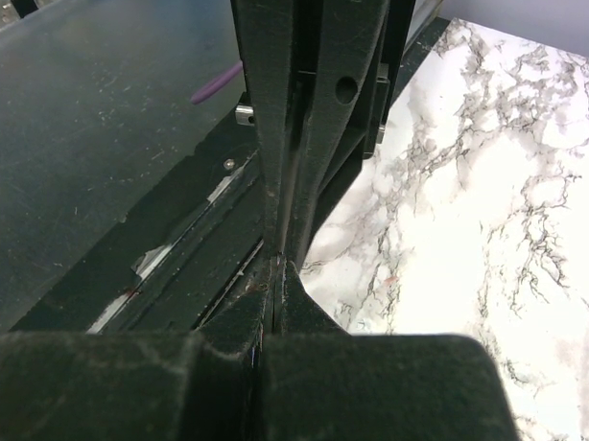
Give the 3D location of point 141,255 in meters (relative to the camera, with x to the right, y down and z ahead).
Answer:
(-0.137, 0.031, 0.336)

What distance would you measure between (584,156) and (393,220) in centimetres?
24.7

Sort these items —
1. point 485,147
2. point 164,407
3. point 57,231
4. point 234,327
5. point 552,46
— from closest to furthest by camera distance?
point 164,407
point 234,327
point 57,231
point 485,147
point 552,46

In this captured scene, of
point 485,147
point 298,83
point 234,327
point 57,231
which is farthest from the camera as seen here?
point 485,147

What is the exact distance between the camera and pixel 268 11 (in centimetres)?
12.8

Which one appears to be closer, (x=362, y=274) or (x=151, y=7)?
(x=362, y=274)

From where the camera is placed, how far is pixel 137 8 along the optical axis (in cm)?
57.3

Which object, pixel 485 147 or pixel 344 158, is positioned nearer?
pixel 344 158

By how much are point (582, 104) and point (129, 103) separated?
22.15 inches

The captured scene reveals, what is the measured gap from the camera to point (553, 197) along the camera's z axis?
38.5cm

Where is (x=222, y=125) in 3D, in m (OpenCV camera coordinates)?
(-0.083, -0.109, 0.432)

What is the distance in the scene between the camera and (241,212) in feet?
1.209

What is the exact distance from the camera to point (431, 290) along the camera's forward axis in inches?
12.81

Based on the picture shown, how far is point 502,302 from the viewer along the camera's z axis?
0.321m

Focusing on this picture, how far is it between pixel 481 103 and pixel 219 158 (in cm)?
33.0

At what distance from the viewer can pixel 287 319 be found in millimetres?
89

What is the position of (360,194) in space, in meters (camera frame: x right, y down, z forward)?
(0.067, -0.027, 0.383)

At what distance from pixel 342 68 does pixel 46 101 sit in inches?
18.03

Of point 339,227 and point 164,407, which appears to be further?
point 339,227

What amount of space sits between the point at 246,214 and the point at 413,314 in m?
0.178

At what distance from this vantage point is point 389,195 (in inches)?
15.09

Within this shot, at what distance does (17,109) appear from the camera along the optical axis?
44.2cm

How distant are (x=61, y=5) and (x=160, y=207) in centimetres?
44.3
